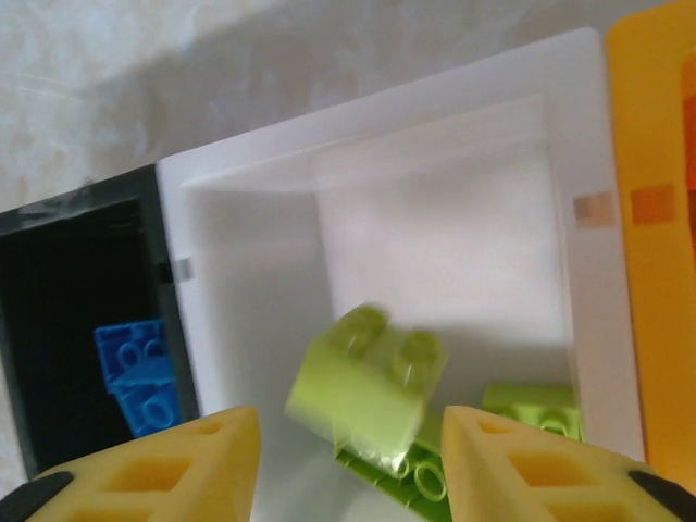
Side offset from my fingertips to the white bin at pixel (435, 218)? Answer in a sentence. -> Laterally, the white bin at pixel (435, 218) lies away from the gripper tips by 3.5cm to the right.
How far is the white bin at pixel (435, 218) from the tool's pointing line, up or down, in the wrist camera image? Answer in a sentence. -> To line the gripper up with the white bin at pixel (435, 218) in its own frame, it must move 1.4cm up.
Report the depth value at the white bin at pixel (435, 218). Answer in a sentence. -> In this image, the depth of the white bin at pixel (435, 218) is roughly 17.5cm.
